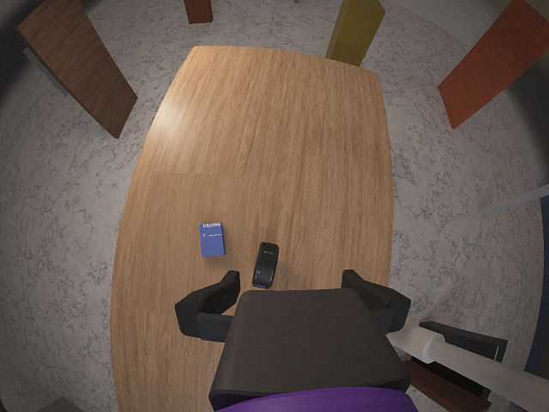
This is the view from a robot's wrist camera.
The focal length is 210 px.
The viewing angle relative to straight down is 14°.
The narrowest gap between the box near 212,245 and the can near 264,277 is 6.5 centimeters.
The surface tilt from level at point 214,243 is 0°.
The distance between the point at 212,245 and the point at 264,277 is 13.4 centimeters.
